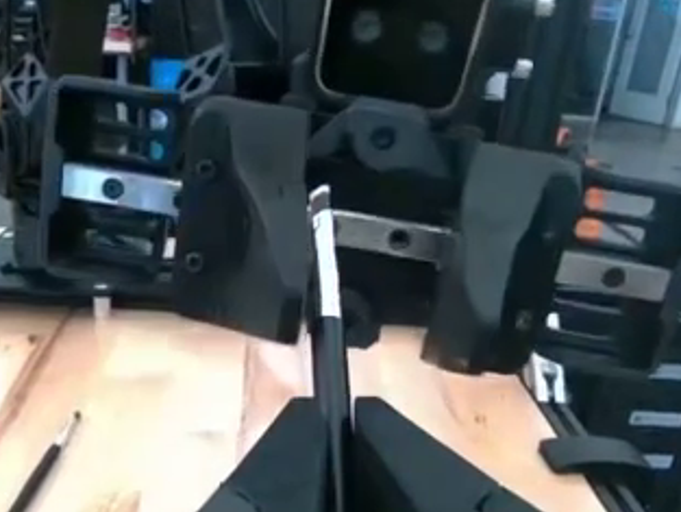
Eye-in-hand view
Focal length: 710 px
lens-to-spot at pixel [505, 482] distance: 38.6 cm
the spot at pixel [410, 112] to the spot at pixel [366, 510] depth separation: 11.5 cm
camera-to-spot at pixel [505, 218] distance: 18.1 cm
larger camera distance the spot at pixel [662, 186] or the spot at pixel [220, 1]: the spot at pixel [220, 1]
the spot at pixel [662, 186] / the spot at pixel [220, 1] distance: 18.7 cm
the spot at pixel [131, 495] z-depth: 33.6 cm
